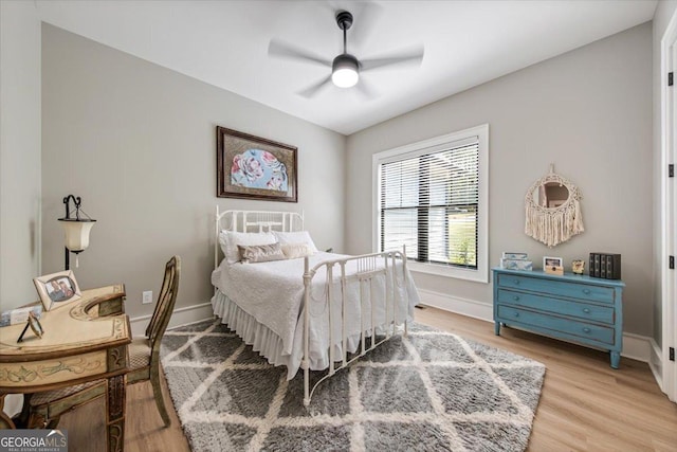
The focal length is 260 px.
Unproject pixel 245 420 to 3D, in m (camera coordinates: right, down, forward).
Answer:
(-0.55, 1.16, 1.54)

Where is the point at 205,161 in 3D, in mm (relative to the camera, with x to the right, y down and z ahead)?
(-1609, -782, 3141)

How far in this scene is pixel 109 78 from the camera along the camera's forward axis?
8.25 ft

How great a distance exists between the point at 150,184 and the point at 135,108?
78 cm

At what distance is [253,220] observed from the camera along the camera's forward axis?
357 cm

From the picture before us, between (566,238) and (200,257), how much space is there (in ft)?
13.0

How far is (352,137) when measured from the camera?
189 inches

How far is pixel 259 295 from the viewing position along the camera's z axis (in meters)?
2.10

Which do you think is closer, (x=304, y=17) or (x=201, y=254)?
(x=304, y=17)

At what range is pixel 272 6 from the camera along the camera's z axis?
2.02 meters

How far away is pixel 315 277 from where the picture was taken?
74.4 inches

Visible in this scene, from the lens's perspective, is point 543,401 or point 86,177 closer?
point 543,401

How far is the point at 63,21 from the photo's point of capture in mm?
2209

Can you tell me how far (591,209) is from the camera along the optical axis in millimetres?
2453

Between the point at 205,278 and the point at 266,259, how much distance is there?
94cm

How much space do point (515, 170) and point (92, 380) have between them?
3739 mm

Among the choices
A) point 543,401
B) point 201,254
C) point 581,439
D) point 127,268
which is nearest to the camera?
point 581,439

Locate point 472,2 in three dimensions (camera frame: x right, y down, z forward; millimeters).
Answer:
(1022, -1705, 1979)

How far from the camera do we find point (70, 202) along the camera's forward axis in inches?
91.4

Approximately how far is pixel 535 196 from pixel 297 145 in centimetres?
319

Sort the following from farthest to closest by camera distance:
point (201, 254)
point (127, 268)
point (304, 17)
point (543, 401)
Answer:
point (201, 254), point (127, 268), point (304, 17), point (543, 401)

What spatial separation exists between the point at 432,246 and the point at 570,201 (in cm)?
160

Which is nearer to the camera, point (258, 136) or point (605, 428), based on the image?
point (605, 428)
